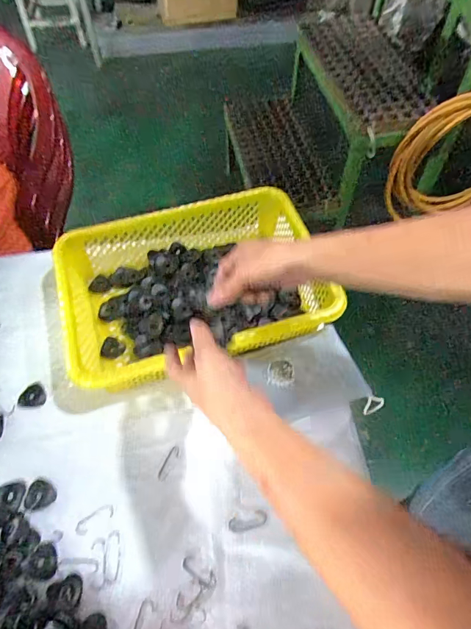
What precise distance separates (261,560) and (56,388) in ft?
1.11

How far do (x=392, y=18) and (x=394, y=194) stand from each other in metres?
0.85

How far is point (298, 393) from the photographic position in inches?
21.03

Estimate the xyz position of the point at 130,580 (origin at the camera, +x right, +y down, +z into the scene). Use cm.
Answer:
(-11.1, 28.1, 43.5)

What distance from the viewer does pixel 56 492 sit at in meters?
0.49

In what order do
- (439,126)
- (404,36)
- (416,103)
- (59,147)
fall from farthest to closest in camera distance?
(404,36)
(416,103)
(439,126)
(59,147)

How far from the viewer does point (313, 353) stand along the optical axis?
554mm

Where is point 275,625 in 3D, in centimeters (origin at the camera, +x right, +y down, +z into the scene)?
(4.1, 31.5, 41.9)

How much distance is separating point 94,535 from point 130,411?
0.484ft

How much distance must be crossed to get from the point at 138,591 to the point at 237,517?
0.13 metres

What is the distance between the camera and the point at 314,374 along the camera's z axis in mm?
546

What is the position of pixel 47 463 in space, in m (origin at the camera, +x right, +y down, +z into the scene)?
(-0.230, 0.183, 0.506)

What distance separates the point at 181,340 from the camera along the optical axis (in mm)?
576

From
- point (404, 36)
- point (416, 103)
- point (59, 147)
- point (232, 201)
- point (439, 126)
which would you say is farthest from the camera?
point (404, 36)

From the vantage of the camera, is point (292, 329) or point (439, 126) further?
point (439, 126)

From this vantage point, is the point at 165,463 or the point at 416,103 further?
the point at 416,103

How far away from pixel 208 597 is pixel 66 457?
0.757 ft

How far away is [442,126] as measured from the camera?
1.03 m

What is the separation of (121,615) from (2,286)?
0.49 m

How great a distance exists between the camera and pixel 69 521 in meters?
0.47

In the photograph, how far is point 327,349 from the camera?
554 mm

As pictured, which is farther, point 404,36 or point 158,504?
point 404,36

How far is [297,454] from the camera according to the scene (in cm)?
27.9
